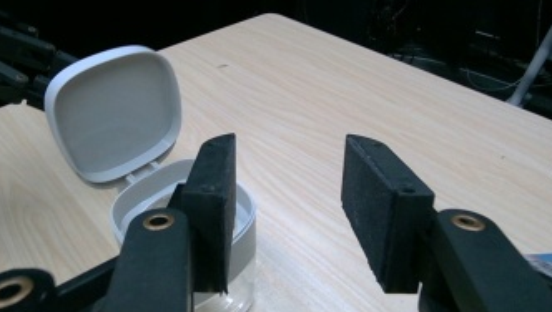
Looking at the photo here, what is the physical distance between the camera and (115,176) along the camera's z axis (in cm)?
21.6

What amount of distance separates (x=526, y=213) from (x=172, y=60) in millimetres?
481

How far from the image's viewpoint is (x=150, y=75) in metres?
0.206

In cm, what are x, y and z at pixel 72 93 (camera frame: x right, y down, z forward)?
(-10.3, -3.2, 17.6)

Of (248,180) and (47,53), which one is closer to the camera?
(47,53)

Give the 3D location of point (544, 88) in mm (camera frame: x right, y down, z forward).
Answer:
(1238, -313, 1707)

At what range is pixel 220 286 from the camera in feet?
0.259

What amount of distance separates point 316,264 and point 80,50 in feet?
3.743

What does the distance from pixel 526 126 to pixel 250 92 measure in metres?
0.351

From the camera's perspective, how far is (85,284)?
6.4 cm

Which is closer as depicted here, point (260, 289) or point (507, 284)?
point (507, 284)

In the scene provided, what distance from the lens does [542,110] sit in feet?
5.185

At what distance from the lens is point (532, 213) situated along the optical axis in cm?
35.6

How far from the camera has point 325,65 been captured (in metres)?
0.551

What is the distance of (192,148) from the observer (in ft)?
1.295

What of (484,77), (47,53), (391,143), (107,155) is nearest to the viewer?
(107,155)

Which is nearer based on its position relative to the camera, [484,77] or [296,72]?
[296,72]

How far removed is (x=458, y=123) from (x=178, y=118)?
0.366 metres

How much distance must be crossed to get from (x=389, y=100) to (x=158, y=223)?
0.459 m

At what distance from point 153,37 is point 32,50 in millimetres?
1146

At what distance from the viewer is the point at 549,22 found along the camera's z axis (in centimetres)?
160.5

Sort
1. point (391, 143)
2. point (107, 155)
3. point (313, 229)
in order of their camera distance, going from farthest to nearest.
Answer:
1. point (391, 143)
2. point (313, 229)
3. point (107, 155)

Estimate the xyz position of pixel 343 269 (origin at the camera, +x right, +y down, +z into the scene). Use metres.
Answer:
(0.054, 0.092, 0.299)
